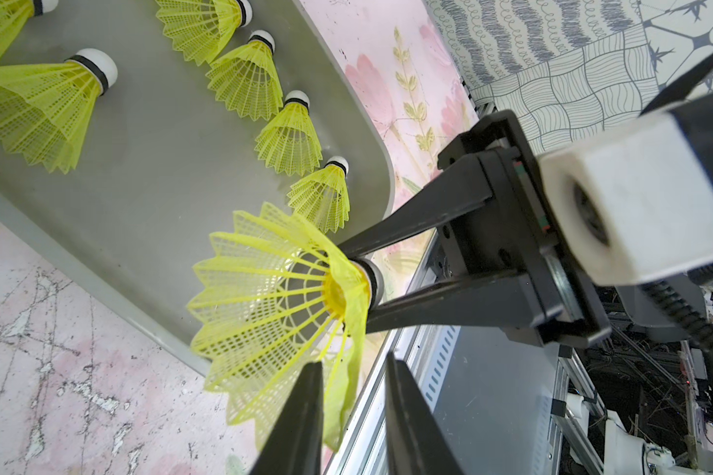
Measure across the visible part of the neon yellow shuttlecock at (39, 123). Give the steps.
Actual span ≈ 6.3 cm
Edge pixels: (29, 65), (47, 170)
Span in pixels = √((47 − 29)² + (170 − 65)²) = 107 px
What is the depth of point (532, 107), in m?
0.678
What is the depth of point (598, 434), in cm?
86.9
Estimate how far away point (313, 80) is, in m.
0.342
